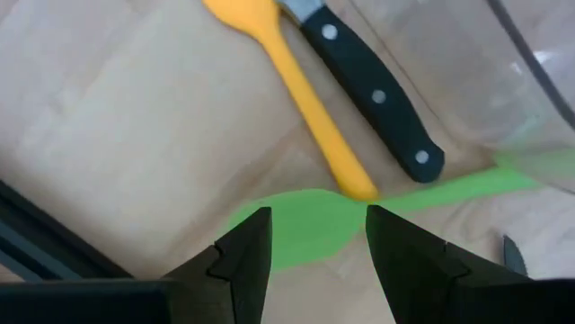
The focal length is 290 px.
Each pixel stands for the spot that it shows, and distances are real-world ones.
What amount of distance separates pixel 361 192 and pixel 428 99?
0.057m

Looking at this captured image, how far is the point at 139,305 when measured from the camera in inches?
1.43

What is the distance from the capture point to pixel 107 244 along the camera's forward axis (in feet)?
0.504

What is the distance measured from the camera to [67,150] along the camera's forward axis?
0.142 m

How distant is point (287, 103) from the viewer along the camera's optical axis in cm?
14.1

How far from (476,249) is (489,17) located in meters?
0.123

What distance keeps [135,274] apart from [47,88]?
0.102 metres

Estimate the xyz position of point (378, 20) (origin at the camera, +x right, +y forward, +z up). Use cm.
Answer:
(4.2, 13.5, 6.8)

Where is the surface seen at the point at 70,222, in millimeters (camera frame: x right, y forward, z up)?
(-114, 150, -30)

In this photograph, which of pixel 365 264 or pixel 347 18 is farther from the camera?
pixel 365 264

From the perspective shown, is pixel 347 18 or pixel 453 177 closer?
pixel 347 18

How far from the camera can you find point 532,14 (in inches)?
5.41

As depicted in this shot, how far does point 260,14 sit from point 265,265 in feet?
0.343

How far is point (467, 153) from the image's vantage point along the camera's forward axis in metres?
0.152

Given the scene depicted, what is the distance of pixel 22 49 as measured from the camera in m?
0.131

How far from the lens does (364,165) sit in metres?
0.148
